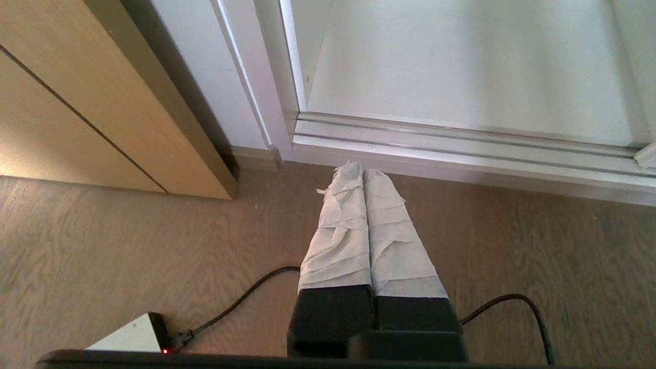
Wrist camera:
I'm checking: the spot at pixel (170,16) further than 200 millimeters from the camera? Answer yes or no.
Yes.
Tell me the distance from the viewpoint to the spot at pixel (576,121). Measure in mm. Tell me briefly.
Roughly 778 millimeters from the viewpoint.
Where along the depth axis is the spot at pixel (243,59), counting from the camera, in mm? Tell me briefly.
Roughly 531 millimeters.
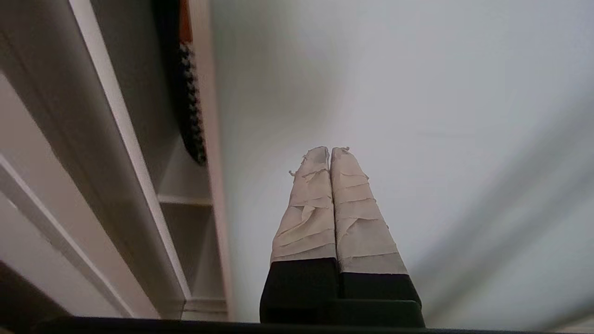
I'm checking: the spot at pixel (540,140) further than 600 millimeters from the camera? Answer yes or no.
No.
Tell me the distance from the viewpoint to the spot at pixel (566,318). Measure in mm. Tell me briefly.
Roughly 714 millimeters from the viewpoint.
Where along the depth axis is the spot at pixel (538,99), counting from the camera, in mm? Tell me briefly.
Roughly 303 millimeters.
